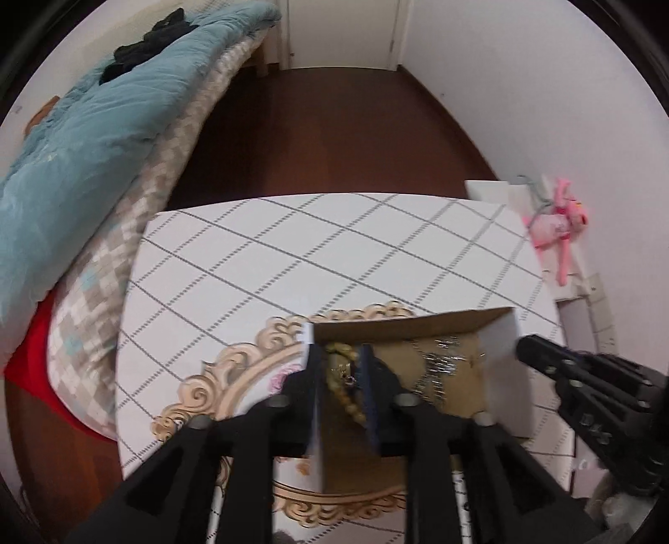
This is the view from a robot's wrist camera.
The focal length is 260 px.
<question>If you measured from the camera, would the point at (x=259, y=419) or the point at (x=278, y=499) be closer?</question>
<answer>The point at (x=259, y=419)</answer>
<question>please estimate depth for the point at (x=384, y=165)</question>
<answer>Around 38.7 inches</answer>
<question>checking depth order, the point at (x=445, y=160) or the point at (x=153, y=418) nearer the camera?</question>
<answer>The point at (x=153, y=418)</answer>
